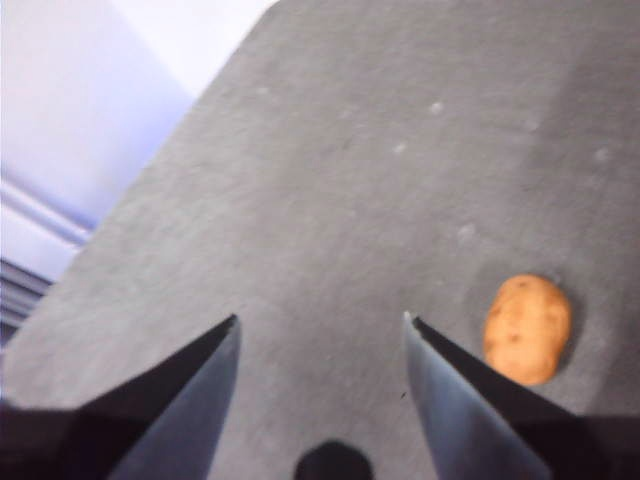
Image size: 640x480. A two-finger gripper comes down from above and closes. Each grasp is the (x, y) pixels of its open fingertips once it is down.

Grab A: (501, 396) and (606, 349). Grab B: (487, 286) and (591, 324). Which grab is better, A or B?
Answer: B

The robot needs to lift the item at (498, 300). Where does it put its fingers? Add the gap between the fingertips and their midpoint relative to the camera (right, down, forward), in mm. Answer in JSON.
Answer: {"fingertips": [[478, 312], [581, 349]], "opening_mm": 82, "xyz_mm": [165, 76, 376]}

